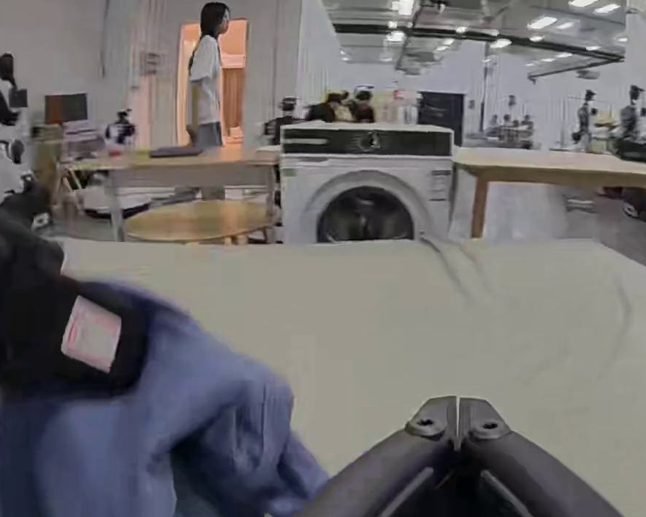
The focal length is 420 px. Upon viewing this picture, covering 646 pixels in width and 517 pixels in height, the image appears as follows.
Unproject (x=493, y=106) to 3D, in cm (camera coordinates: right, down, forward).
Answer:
(310.5, -288.4, 700.9)

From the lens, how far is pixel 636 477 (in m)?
0.27

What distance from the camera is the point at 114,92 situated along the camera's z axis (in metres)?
5.42

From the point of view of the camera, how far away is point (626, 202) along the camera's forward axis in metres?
3.42

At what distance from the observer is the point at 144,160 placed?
1.60m

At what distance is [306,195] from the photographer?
55.78 inches

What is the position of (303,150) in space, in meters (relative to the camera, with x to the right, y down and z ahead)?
(-0.072, -0.352, 1.366)

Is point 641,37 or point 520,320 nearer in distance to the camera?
point 520,320

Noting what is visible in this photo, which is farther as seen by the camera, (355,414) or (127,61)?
(127,61)

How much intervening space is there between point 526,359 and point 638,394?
0.15 m

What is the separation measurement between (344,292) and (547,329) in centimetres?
35.1

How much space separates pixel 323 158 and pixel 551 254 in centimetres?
79.7

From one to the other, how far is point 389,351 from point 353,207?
94.6 centimetres

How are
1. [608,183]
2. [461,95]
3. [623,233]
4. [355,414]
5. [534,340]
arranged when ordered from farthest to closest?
[461,95], [623,233], [608,183], [534,340], [355,414]

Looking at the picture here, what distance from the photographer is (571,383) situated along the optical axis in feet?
1.39

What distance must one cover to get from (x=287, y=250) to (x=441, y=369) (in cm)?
58.0

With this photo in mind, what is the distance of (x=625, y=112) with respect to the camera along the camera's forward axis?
402.8cm

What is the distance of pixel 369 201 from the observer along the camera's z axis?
1.43m

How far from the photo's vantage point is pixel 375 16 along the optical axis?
794.4 centimetres

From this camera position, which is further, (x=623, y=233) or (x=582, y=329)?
(x=623, y=233)

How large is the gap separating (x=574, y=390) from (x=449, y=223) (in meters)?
1.05

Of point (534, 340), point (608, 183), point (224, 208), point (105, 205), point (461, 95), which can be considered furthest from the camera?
point (461, 95)

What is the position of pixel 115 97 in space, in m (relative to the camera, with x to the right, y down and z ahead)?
(-3.154, -2.159, 5.442)
